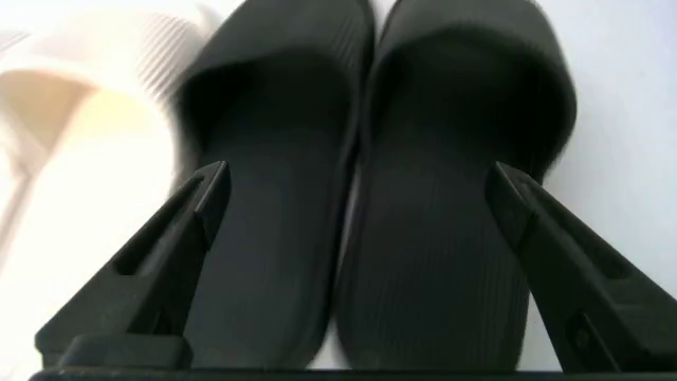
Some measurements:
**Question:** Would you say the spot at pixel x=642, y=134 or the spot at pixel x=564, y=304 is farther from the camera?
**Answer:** The spot at pixel x=642, y=134

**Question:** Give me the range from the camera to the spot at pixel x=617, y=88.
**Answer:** 0.212 metres

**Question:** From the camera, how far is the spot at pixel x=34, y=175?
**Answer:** 0.238 metres

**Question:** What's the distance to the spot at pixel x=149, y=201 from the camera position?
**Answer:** 0.219 metres

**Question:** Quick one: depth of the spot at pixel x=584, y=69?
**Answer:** 0.219 metres

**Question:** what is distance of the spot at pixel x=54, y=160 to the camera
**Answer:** 0.244 metres

